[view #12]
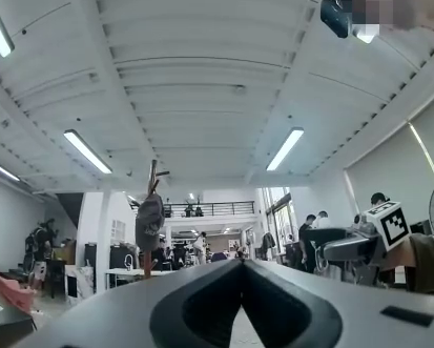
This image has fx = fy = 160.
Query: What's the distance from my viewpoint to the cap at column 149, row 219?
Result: Approximately 2.3 ft
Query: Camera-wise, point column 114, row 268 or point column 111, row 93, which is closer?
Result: Point column 111, row 93
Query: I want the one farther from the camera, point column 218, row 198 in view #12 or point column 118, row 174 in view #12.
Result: Point column 218, row 198 in view #12
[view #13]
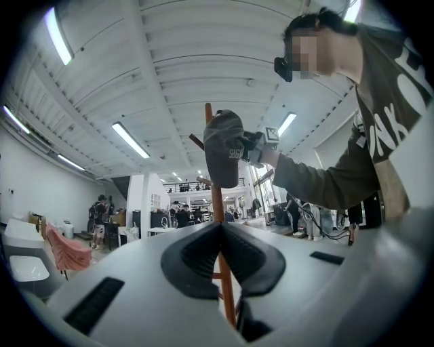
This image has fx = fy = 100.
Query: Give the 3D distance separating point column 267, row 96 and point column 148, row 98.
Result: Approximately 6.7 ft
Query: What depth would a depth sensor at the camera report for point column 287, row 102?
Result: Approximately 5.0 ft
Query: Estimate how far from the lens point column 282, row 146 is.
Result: Approximately 10.1 ft
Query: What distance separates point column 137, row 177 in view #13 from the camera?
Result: Approximately 11.7 ft
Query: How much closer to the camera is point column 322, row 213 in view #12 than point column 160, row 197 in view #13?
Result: 7.5 ft
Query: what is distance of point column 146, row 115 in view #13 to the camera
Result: Approximately 5.1 ft
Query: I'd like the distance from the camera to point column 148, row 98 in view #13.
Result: Approximately 4.1 ft
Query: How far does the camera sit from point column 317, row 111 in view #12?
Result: Approximately 6.7 ft
